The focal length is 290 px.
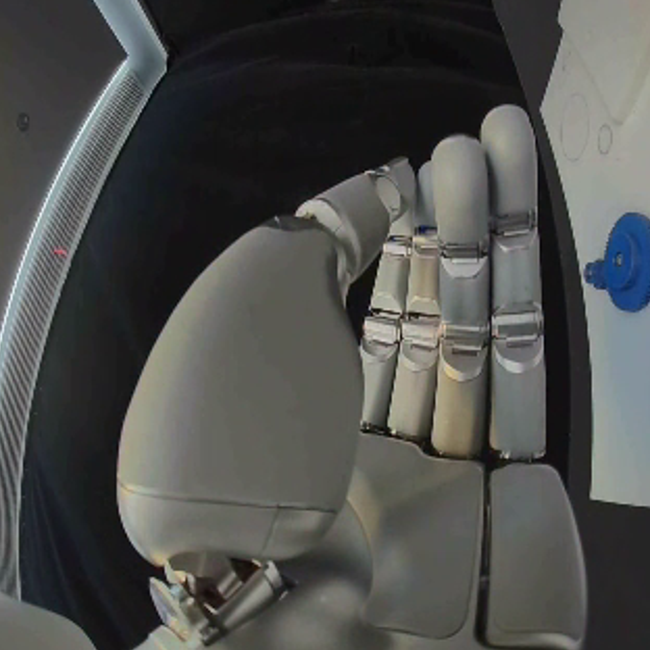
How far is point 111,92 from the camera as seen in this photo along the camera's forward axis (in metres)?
0.989

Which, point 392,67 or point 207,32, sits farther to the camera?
point 207,32

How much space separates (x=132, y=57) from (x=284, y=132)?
4.113 feet

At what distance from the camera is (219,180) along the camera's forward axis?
726mm

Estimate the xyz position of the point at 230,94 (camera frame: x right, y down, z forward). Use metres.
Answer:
(-0.346, -0.641, 0.832)

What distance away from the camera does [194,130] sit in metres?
0.851

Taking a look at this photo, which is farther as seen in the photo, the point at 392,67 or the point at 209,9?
the point at 209,9

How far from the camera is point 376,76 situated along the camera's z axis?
63.9 cm

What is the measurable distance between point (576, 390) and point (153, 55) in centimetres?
200.9

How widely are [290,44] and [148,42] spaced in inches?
41.91

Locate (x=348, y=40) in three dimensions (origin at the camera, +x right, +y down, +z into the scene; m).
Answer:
(0.074, -0.724, 0.715)

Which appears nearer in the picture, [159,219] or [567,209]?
[567,209]

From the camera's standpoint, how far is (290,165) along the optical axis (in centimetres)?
64.8

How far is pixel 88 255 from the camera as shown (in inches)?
35.25

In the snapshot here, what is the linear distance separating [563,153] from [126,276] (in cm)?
107.5

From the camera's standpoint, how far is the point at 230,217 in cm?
67.6

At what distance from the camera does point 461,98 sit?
1.789ft
